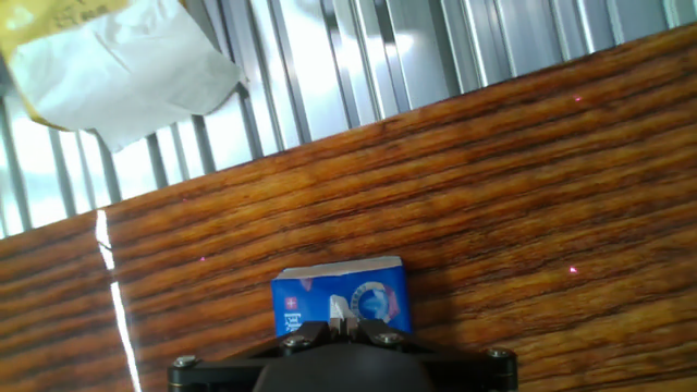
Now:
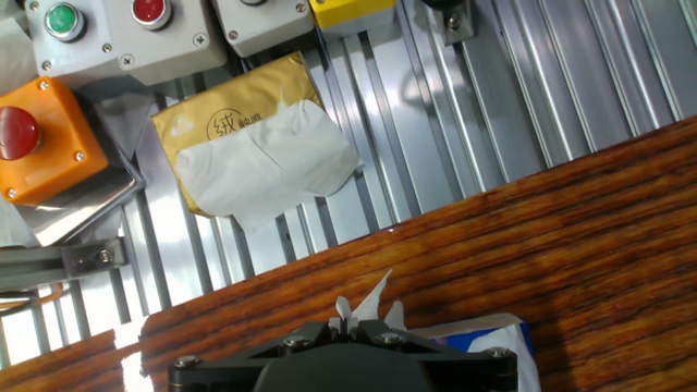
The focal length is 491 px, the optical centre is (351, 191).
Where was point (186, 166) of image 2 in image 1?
[22, 64]
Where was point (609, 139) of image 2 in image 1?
[533, 64]
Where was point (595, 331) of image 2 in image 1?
[492, 282]
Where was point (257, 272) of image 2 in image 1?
[124, 197]
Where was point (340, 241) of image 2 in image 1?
[218, 167]
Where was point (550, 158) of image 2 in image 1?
[462, 83]
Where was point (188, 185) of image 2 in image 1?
[24, 87]
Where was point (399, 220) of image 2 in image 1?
[286, 147]
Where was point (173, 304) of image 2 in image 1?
[34, 226]
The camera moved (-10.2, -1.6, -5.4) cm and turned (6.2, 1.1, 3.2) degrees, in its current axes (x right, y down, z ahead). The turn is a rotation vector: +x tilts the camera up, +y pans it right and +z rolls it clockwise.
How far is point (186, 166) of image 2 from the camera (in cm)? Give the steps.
Same point in image 1: (22, 64)
Lens distortion: small
With the camera's turn undone = (22, 64) rotated by (-6.2, -1.1, -3.2) degrees = (10, 137)
Disparity in x = 10 − 186 = -176 px
Pixels from centre = 10 − 351 = -341 px
Depth = (focal length × move right − pixels from centre × move ahead) / disparity = (491 × (-10.2) − (-341) × (-5.4)) / (-176) = (-5008.2 − 1841.4) / (-176) = -6849.6 / (-176) = 38.9 cm
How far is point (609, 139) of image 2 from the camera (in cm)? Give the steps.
Same point in image 1: (533, 64)
Lens distortion: small
With the camera's turn undone = (533, 64) rotated by (-6.2, -1.1, -3.2) degrees = (513, 111)
Disparity in x = 513 − 609 = -96 px
Pixels from centre = 513 − 351 = 162 px
Depth = (focal length × move right − pixels from centre × move ahead) / disparity = (491 × (-10.2) − 162 × (-5.4)) / (-96) = (-5008.2 − (-874.8)) / (-96) = -4133.4 / (-96) = 43.1 cm
